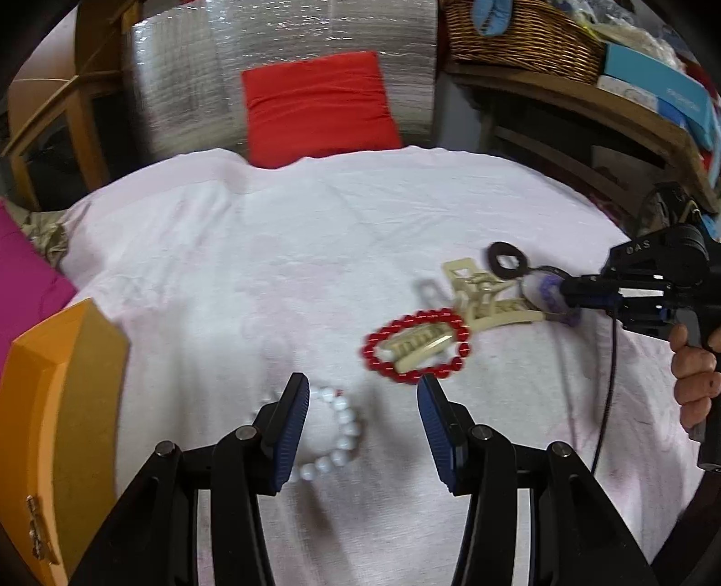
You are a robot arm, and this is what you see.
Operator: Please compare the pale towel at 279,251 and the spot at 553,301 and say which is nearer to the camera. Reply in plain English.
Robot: The spot at 553,301 is closer.
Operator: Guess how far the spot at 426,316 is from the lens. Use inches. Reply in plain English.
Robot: It's about 7.1 inches away.
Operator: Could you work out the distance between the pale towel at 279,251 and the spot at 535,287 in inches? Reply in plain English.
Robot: Estimated: 10.0 inches.
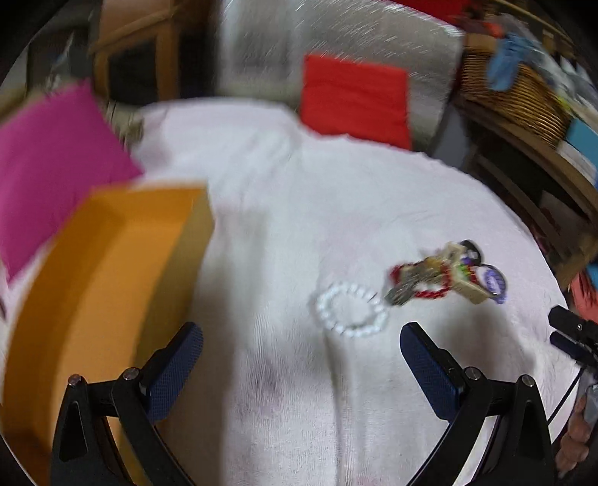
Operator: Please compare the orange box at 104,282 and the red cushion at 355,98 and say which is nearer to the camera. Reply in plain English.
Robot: The orange box is closer.
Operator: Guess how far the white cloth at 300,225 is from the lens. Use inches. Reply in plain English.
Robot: It's about 11.3 inches away.
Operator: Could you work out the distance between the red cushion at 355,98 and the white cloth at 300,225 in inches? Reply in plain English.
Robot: Estimated: 24.7 inches.
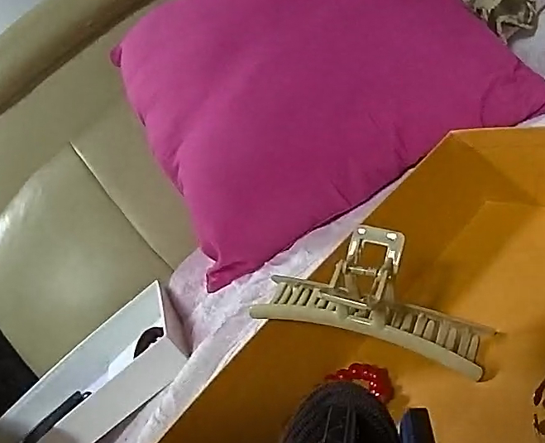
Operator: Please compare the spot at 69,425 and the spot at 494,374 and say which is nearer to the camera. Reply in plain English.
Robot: The spot at 494,374 is closer.
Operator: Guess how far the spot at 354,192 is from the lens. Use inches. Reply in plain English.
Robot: It's about 18.2 inches away.
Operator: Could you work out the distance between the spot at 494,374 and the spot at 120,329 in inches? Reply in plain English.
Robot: Estimated: 16.9 inches.
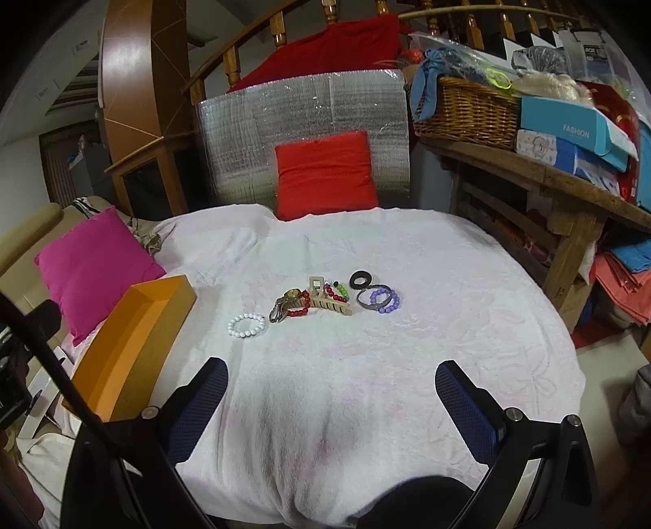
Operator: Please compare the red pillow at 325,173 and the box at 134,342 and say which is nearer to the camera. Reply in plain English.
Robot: The box is closer.
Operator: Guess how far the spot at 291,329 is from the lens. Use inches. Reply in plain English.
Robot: It's about 15.7 inches away.
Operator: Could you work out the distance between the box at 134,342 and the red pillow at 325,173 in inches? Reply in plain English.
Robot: Estimated: 34.3 inches.
